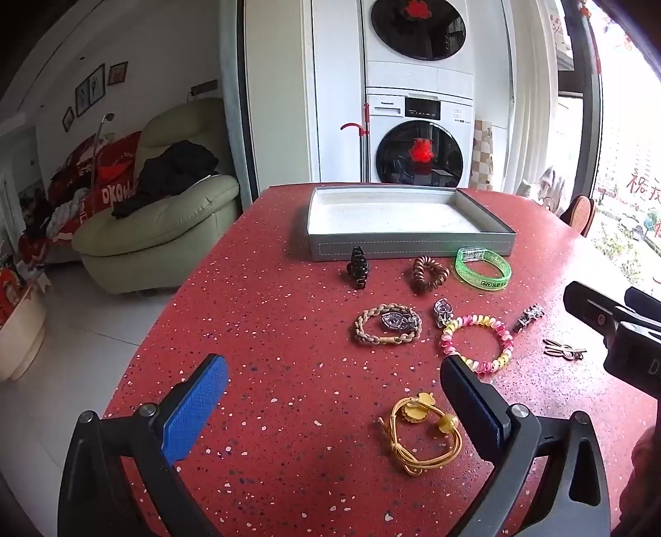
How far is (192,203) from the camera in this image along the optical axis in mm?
832

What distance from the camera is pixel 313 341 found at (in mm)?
209

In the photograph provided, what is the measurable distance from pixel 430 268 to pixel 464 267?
41mm

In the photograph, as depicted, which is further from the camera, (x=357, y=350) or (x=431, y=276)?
(x=431, y=276)

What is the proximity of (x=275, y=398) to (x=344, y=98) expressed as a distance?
1.386 meters

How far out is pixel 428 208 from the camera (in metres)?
0.443

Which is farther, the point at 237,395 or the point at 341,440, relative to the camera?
the point at 237,395

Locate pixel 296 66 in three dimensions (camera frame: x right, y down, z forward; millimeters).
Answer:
(-149, -885, 759)

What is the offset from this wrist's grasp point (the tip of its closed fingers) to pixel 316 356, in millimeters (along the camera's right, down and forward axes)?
(-13, 24, 67)

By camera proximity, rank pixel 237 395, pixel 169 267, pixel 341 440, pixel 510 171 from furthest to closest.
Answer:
pixel 510 171 > pixel 169 267 > pixel 237 395 > pixel 341 440

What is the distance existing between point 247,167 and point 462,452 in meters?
1.238

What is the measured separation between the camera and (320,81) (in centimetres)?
102.3

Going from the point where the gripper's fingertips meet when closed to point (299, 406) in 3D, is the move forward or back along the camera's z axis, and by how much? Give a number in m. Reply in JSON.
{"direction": "forward", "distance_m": 0.031}

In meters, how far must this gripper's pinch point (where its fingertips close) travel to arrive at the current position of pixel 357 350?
0.074

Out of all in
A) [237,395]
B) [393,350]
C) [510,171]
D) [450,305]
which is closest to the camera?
[237,395]

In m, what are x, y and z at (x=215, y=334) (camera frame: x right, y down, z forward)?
(-0.112, 0.049, 0.220)

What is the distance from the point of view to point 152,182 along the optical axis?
918 millimetres

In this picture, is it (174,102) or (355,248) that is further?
(174,102)

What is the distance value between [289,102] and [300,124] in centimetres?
11.4

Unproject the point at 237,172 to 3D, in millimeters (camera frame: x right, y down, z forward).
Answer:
(-460, -528, 1086)

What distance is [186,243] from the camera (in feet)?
2.969

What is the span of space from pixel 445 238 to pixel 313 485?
0.944 ft

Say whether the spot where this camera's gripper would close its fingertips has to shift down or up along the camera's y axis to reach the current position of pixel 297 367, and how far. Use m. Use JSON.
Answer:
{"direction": "down", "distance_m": 0.031}

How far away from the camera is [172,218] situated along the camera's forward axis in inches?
32.57

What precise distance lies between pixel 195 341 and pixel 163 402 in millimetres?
161

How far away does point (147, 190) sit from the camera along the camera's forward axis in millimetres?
918

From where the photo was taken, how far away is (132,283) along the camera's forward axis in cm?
97.8
